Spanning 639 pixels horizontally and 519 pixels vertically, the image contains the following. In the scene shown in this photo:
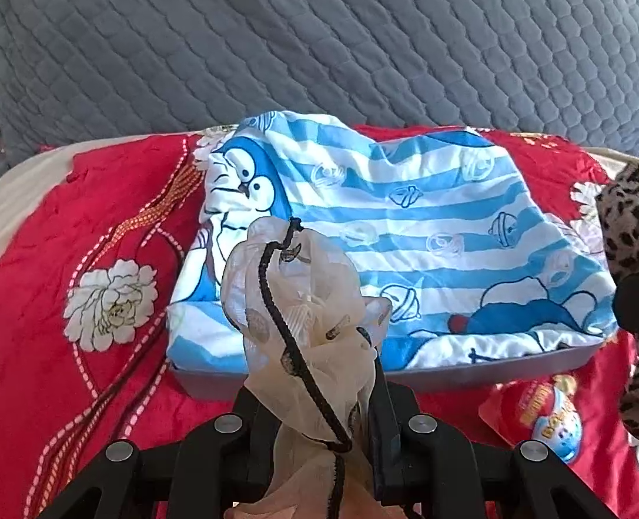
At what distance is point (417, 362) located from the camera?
0.202 m

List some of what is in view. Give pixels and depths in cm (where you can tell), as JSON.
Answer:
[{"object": "red floral quilt", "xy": [12, 328]}, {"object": "grey quilted headboard cover", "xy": [335, 4], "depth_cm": 46.5}]

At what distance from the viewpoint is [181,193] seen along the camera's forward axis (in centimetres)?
37.0

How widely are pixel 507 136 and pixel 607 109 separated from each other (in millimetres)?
379

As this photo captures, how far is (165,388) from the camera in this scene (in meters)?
0.225

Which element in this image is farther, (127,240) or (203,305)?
(127,240)

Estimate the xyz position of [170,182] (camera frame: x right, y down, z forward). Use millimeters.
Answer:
(-172, -88, 388)

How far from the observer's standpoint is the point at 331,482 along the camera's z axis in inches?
2.65

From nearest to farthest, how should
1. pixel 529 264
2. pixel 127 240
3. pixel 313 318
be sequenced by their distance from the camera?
pixel 313 318 < pixel 529 264 < pixel 127 240

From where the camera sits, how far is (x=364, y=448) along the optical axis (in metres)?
0.078

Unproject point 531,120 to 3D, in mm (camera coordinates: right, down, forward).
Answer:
(413, -274, 586)

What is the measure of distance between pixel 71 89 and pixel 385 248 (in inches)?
23.28

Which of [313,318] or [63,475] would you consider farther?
[63,475]

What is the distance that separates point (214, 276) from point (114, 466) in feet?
0.716

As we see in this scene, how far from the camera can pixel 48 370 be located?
212 mm

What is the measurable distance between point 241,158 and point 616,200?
0.991ft

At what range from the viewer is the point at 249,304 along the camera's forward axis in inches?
3.31

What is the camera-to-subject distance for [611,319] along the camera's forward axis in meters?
0.187
